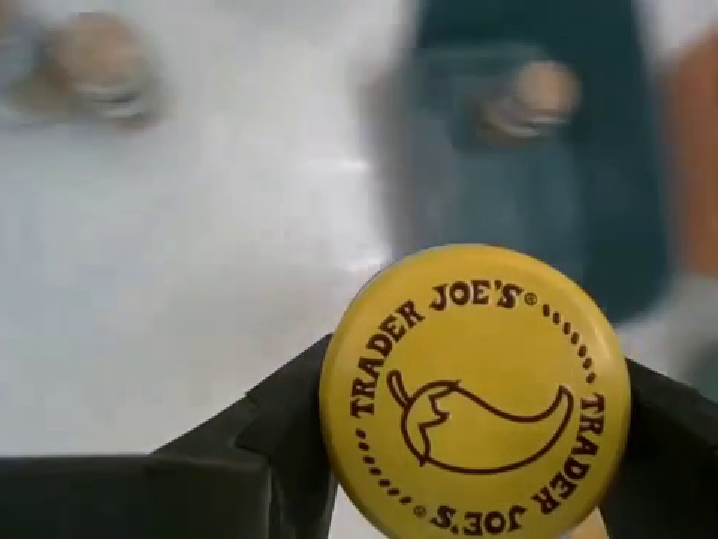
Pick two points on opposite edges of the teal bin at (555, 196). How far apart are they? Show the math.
Real size ≈ 15.0 cm
Edge pixels: (414, 164), (662, 157)
Size in pixels = sqrt((662 - 414)^2 + (164 - 157)^2) = 248 px
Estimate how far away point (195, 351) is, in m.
0.278
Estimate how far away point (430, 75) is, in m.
0.317
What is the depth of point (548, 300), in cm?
7.2
